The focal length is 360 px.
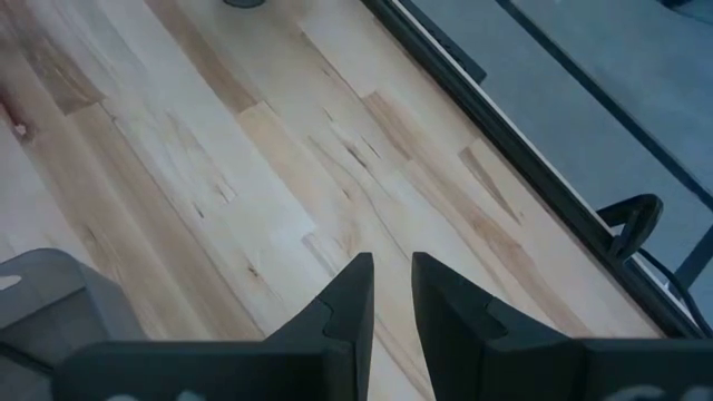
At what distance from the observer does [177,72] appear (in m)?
0.39

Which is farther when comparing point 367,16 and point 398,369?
point 367,16

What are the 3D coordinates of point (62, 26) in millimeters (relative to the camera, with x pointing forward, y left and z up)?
(380, 312, 186)

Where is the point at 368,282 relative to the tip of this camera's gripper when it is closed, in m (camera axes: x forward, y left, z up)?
(-0.024, 0.008, 0.000)

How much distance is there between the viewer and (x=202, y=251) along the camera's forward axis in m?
0.33

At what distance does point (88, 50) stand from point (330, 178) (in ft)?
0.94

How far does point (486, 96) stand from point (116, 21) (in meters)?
0.43

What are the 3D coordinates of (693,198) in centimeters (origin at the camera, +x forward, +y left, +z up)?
(154.5, -144.9, 1.2)

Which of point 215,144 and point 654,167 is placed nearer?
point 215,144

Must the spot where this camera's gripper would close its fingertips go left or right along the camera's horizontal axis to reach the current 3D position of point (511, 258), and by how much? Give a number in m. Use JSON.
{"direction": "right", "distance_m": 0.152}

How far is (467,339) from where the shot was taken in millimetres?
64

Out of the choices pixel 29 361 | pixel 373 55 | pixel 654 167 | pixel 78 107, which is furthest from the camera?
pixel 654 167

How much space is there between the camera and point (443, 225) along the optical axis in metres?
0.38

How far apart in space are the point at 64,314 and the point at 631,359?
0.38 m

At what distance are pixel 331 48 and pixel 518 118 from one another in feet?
4.37

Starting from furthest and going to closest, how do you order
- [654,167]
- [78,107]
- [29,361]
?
[654,167], [78,107], [29,361]

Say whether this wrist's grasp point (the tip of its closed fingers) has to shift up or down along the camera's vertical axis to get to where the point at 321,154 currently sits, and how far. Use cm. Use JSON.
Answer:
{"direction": "up", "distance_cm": 6.8}

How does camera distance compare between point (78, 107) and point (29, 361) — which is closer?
point (29, 361)

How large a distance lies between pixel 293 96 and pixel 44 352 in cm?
31.6

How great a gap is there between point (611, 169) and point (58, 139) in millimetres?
1807

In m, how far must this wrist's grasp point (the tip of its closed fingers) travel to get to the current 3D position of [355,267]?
0.02

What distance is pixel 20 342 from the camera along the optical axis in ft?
0.92

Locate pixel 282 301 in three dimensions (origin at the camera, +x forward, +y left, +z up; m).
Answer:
(0.326, 0.068, -0.090)

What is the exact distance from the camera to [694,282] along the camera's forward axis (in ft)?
4.58

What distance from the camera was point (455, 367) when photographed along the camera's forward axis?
2.77 inches

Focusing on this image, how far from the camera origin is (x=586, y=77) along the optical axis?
169.8 centimetres

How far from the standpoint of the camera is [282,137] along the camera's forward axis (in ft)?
1.25
